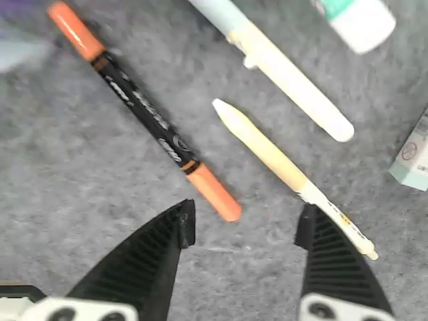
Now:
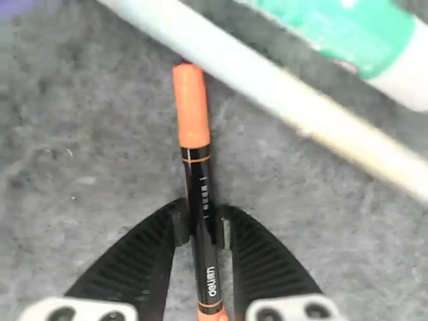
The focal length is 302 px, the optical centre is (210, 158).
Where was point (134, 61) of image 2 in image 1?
out of view
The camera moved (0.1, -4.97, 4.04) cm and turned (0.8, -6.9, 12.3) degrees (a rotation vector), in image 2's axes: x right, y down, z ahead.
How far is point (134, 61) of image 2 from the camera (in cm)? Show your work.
In image 1: out of view, so can't triangulate
Estimated depth: about 10.5 cm
